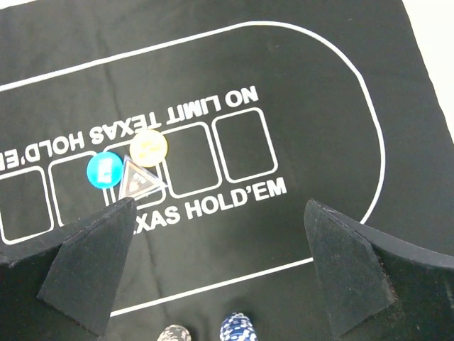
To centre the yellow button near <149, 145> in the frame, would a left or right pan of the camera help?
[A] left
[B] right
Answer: A
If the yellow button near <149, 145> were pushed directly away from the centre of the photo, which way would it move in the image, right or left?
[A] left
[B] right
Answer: A
